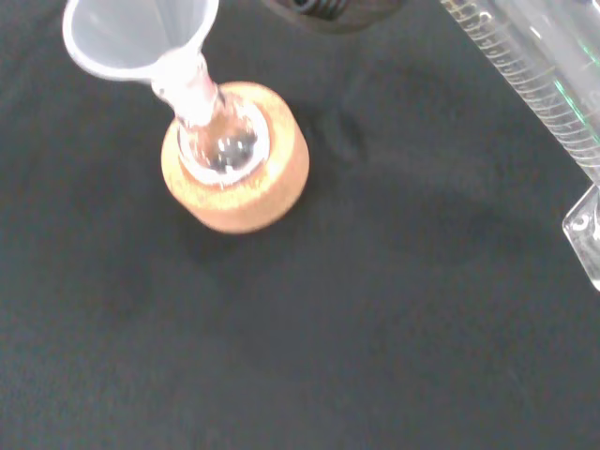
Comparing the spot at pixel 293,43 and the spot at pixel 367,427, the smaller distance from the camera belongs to the spot at pixel 367,427.
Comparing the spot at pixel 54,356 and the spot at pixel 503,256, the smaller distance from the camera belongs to the spot at pixel 503,256.
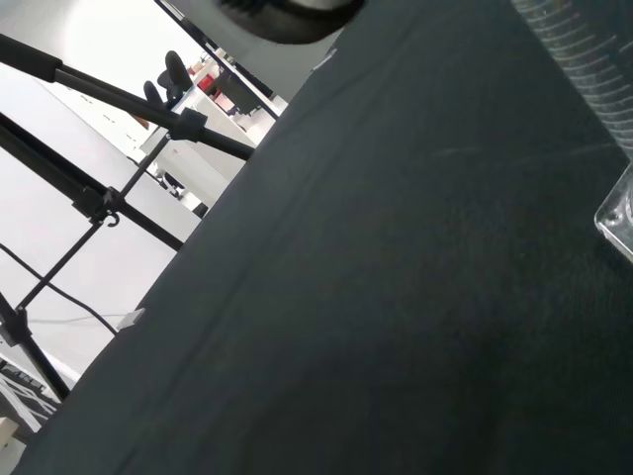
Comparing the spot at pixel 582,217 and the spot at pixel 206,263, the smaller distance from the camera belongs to the spot at pixel 582,217.
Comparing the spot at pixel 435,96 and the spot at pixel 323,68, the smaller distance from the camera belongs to the spot at pixel 435,96.
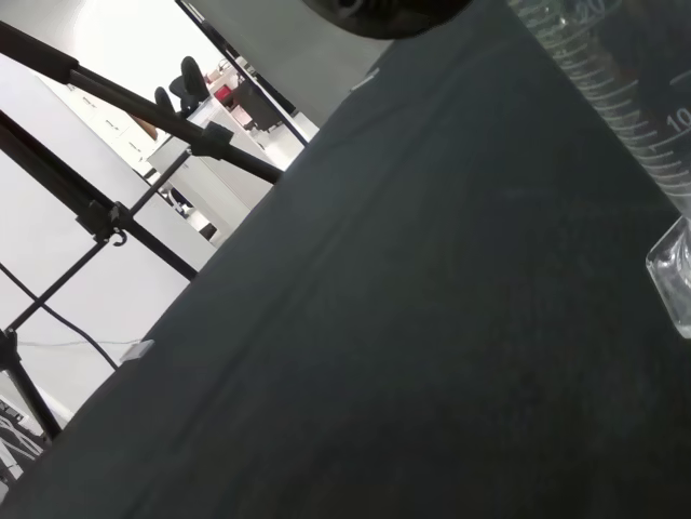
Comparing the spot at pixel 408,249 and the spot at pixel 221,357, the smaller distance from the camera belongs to the spot at pixel 408,249.
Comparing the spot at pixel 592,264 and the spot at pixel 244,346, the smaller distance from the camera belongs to the spot at pixel 592,264.
